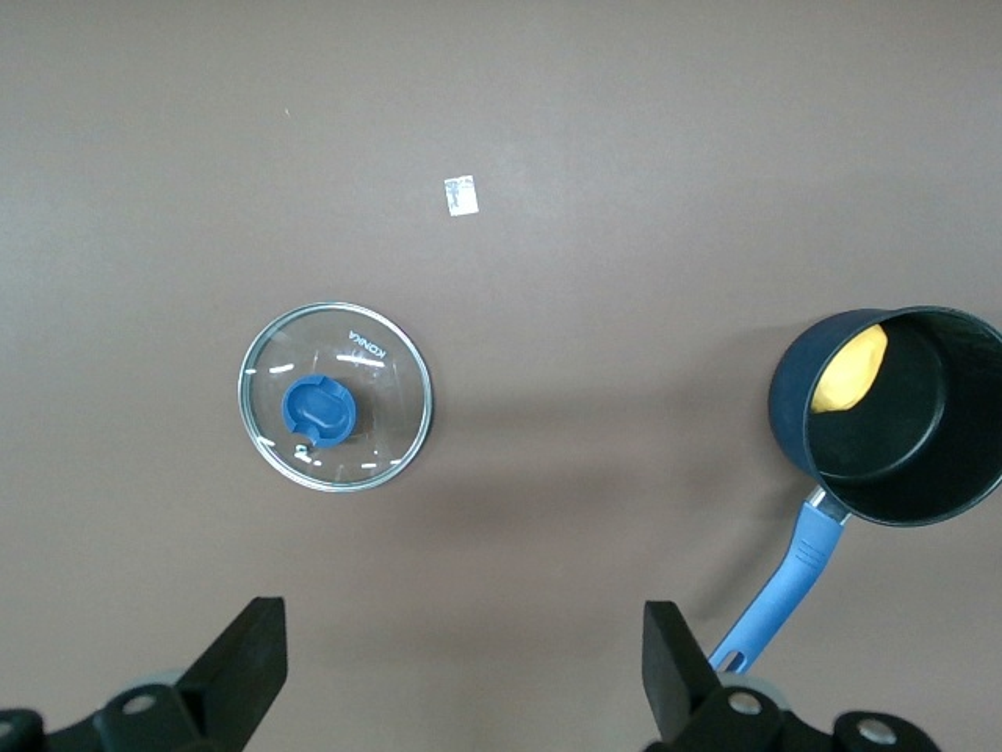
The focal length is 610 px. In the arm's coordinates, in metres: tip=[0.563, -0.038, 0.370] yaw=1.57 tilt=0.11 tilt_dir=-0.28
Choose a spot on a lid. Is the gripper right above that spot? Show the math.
Lid: at (335, 383)
Spot straight below the gripper: (506, 371)
Offset right in the image ≈ -0.136 m
Offset up in the image ≈ 0.003 m
Image right, in the arm's axes = (cos(yaw), sin(yaw)) = (cos(1.57), sin(1.57)) = (0.001, 1.000)
Image up, in the arm's axes = (-sin(yaw), cos(yaw)) = (-1.000, 0.001)
Move = offset right × image right + offset up × image up = -0.136 × (0.001, 1.000) + 0.003 × (-1.000, 0.001) = (-0.003, -0.136) m
Target = tip + move = (0.563, -0.038) + (-0.003, -0.136) = (0.560, -0.174) m
Distance to move = √((-0.003)² + (-0.136)²) = 0.136 m
Lined up (within 0.02 m)? 0.136 ≥ 0.02, so no
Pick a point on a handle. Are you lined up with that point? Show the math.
Handle: at (819, 531)
Spot straight below the gripper: (506, 371)
Offset right in the image ≈ 0.245 m
Offset up in the image ≈ -0.118 m
Image right, in the arm's axes = (cos(yaw), sin(yaw)) = (cos(1.57), sin(1.57)) = (0.001, 1.000)
Image up, in the arm's axes = (-sin(yaw), cos(yaw)) = (-1.000, 0.001)
Move = offset right × image right + offset up × image up = 0.245 × (0.001, 1.000) + (-0.118) × (-1.000, 0.001) = (0.118, 0.245) m
Target = tip + move = (0.563, -0.038) + (0.118, 0.245) = (0.681, 0.207) m
Distance to move = √(0.118² + 0.245²) = 0.272 m
Lined up (within 0.02 m)? 0.272 ≥ 0.02, so no
